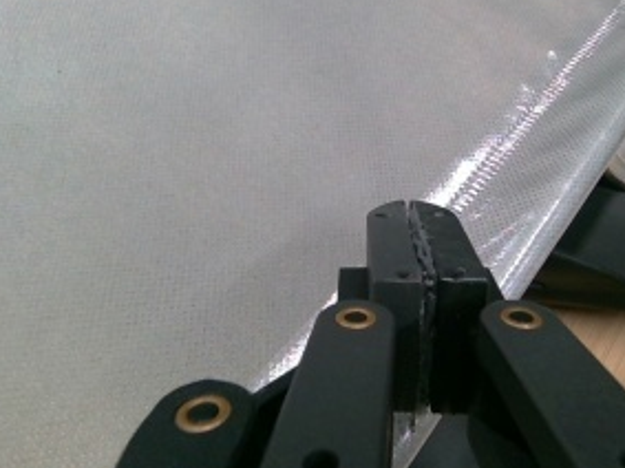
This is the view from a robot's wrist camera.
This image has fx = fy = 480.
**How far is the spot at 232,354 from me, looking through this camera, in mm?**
101 millimeters

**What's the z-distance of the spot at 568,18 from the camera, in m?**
0.164 meters

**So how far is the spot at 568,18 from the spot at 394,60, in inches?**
2.7 inches

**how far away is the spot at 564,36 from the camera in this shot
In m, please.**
0.160 meters

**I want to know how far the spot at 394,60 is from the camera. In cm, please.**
15.7 centimeters

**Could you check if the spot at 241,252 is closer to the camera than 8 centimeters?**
nope

